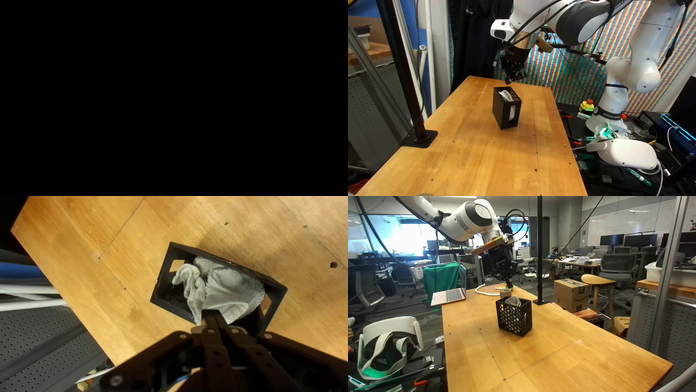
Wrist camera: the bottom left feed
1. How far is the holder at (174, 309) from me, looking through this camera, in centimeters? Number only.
24.5
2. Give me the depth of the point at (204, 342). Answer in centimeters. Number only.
11.0
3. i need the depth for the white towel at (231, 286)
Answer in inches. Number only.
9.4
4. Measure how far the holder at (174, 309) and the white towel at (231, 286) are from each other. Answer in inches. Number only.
2.9
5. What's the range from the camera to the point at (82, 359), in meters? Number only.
1.057
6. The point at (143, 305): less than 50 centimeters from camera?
Yes
